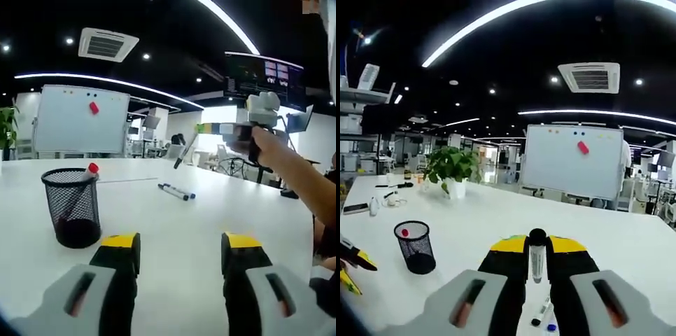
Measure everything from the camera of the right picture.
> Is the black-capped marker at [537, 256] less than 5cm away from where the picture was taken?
no
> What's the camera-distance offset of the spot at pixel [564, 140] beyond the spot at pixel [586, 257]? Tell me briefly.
115.3cm more distance.
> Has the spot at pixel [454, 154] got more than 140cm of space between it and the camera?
no
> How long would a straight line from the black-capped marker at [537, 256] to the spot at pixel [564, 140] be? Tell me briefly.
Looks like 123.8cm.
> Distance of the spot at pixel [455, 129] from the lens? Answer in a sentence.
I'd say 503.5cm.
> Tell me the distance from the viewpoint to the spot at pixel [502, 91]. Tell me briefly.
Around 326.6cm.
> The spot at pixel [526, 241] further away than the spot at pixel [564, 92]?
no
